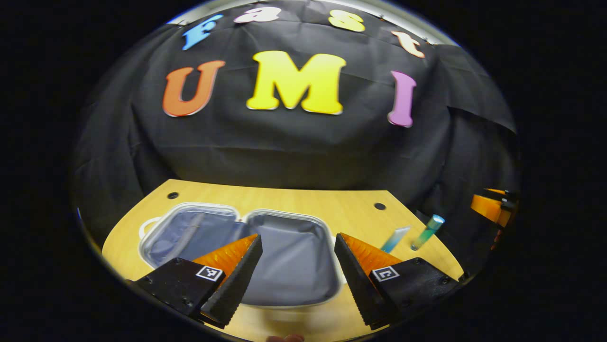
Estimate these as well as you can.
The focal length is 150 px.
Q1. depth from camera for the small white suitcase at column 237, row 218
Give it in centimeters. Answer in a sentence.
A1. The small white suitcase at column 237, row 218 is at a depth of 34.7 centimeters.

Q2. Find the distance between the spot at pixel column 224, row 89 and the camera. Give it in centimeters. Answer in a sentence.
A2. The camera sees the spot at pixel column 224, row 89 at a depth of 40.5 centimeters.

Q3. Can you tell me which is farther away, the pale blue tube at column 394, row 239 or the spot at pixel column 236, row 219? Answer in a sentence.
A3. When the pale blue tube at column 394, row 239 and the spot at pixel column 236, row 219 are compared by camera distance, the farther is the spot at pixel column 236, row 219.

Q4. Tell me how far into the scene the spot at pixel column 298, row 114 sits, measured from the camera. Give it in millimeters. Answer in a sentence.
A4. Measured from the camera, the spot at pixel column 298, row 114 is 470 millimeters away.

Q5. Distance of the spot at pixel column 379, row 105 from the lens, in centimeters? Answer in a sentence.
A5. From where the picture was taken, the spot at pixel column 379, row 105 is about 47.4 centimeters away.

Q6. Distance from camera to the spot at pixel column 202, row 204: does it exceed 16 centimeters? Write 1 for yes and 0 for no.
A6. 1

